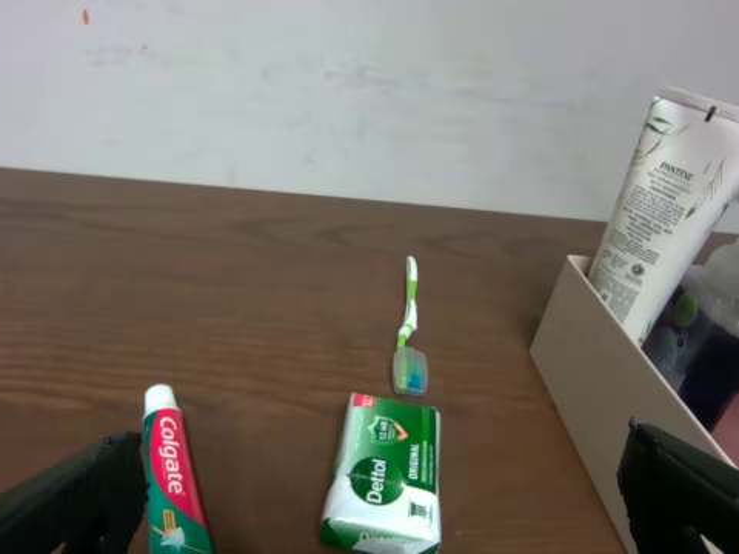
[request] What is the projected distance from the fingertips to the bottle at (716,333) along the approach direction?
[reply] 0.183 meters
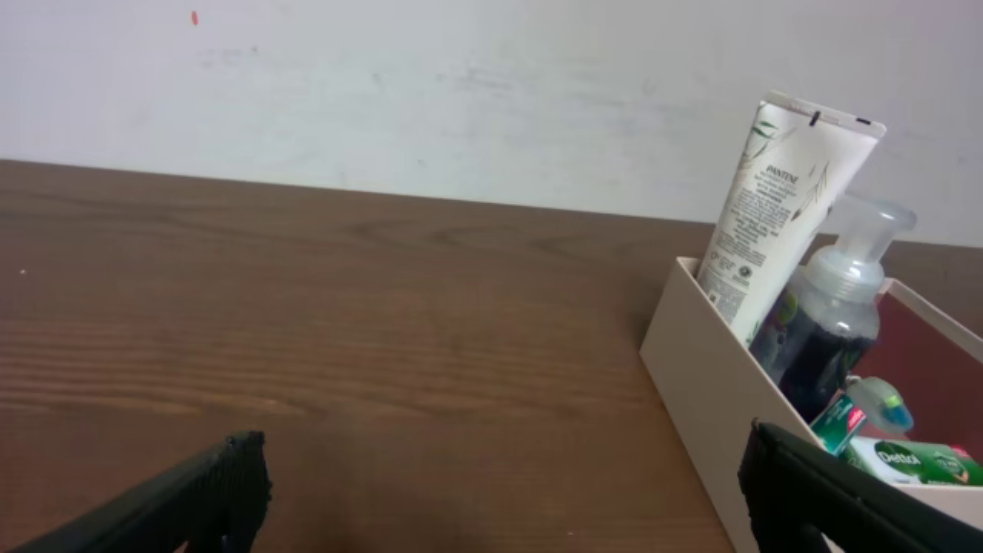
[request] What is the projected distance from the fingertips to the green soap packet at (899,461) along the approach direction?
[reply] 0.154 meters
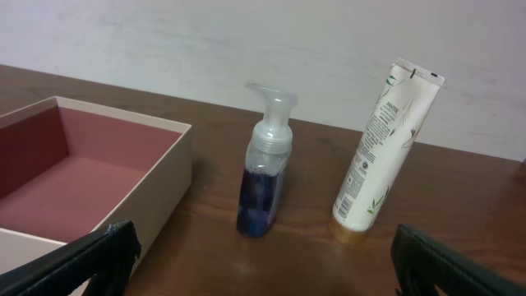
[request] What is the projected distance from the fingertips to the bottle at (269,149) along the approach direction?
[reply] 0.161 meters
